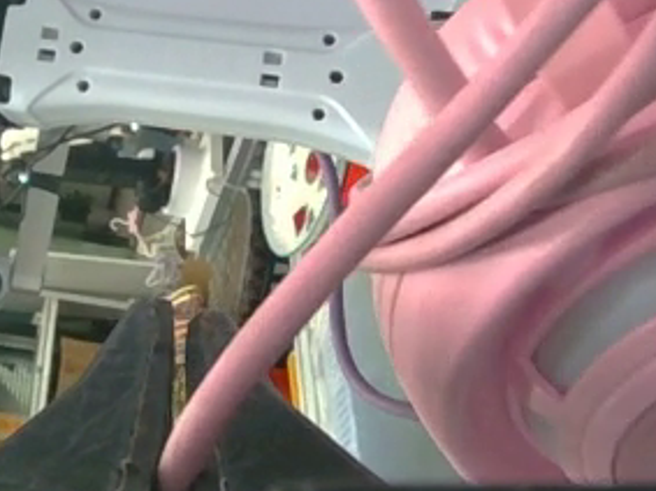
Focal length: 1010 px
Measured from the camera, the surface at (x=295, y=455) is 9 cm away.
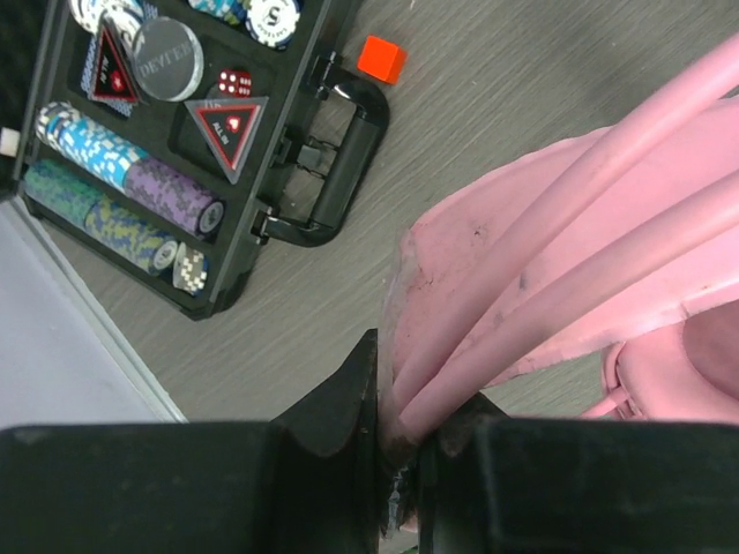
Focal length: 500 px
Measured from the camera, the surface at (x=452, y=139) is 38 cm away.
